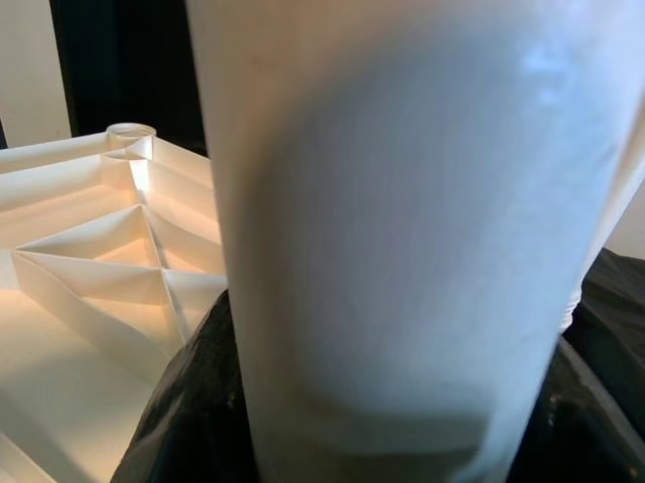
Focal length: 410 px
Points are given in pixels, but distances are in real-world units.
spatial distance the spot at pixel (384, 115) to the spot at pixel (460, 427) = 4.1cm
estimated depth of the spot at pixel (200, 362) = 6.3cm
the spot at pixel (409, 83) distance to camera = 4.3cm
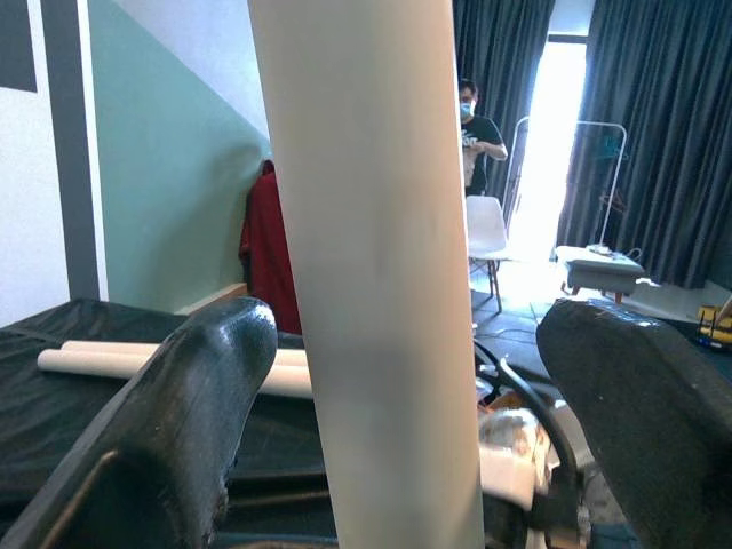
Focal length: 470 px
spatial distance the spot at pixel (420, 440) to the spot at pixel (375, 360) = 1.9cm
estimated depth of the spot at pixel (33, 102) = 82.0cm
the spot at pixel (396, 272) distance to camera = 8.0cm
